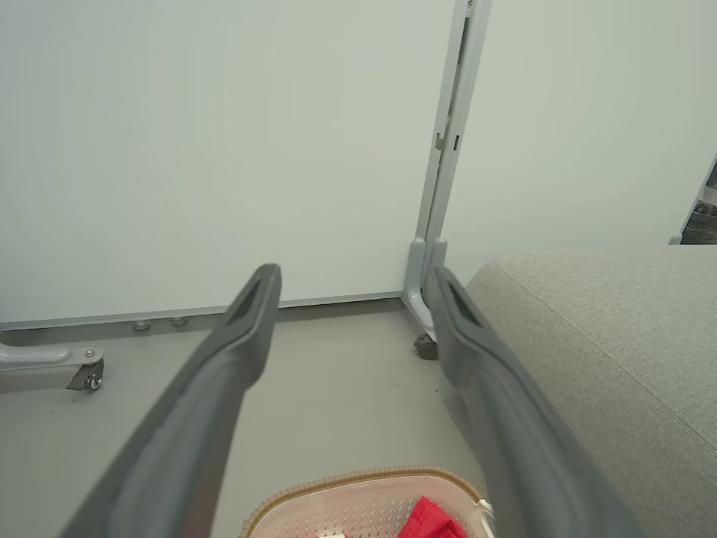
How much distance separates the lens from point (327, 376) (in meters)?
0.802

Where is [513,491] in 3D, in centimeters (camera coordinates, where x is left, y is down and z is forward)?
(-2.5, 3.5, 5.9)

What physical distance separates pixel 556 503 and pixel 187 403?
2.36 inches

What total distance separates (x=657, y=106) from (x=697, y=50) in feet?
0.552

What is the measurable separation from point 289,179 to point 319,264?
221 mm

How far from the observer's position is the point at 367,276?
0.948 metres

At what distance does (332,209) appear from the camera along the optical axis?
2.722 feet

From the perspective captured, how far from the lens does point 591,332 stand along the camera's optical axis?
0.475 meters

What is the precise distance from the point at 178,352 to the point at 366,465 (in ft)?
1.568

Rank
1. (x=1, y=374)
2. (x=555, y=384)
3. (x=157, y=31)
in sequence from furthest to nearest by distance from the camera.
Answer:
(x=1, y=374) > (x=157, y=31) > (x=555, y=384)

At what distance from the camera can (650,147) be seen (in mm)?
1036

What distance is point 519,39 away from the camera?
77.7cm

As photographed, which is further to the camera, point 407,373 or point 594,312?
point 407,373

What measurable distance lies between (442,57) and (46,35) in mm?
709

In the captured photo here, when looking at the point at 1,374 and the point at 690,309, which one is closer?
the point at 690,309

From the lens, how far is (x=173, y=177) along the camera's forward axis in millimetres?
690

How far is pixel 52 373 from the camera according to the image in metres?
0.712

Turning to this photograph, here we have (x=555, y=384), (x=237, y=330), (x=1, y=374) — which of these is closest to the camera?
(x=237, y=330)

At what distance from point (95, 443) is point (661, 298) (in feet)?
2.997

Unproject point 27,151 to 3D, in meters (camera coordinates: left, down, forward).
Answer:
(0.576, -0.205, 0.588)

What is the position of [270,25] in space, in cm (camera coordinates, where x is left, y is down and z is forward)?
(15.5, -43.4, 62.4)

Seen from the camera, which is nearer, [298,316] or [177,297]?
[177,297]

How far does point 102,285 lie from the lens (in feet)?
2.432
